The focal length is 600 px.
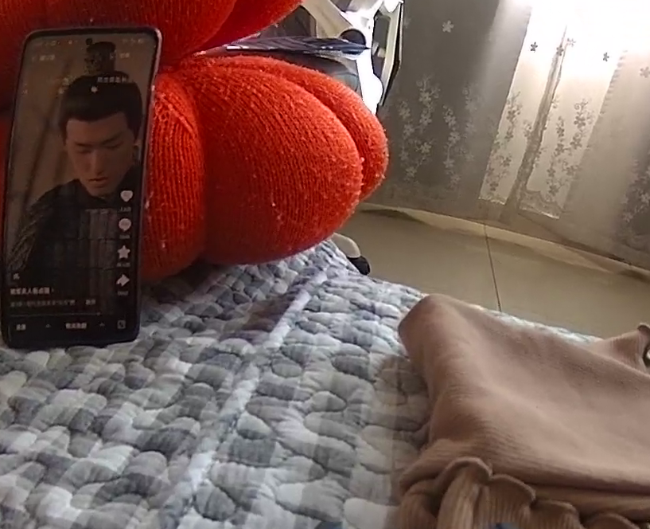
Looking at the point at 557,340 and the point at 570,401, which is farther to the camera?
the point at 557,340

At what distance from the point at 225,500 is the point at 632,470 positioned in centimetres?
14.9

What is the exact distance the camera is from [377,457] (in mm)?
222

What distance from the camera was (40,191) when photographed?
0.280 metres

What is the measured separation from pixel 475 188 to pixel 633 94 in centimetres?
63.1

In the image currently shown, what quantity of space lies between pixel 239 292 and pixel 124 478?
0.215 metres

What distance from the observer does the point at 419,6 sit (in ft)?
5.780

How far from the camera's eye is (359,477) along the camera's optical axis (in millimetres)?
210

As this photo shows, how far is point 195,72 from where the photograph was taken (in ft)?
1.286

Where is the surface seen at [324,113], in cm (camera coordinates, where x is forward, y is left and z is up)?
(38.4, 0.3, 10.0)

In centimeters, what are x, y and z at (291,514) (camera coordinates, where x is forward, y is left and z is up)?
(18.4, 1.2, -8.1)

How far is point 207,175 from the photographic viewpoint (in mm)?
330

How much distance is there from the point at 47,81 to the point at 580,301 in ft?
5.248

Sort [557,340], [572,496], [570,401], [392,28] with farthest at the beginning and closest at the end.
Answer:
[392,28]
[557,340]
[570,401]
[572,496]

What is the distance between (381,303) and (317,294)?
40mm

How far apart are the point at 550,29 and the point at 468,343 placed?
1798 mm

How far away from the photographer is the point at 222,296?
39.7 centimetres

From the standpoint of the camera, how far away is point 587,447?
0.664 ft

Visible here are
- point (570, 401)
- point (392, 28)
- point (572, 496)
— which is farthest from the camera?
point (392, 28)

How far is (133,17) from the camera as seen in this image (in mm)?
328

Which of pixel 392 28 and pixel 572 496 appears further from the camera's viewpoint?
pixel 392 28

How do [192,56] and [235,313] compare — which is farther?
[192,56]

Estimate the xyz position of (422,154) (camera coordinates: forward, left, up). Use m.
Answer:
(1.934, -0.308, 0.367)
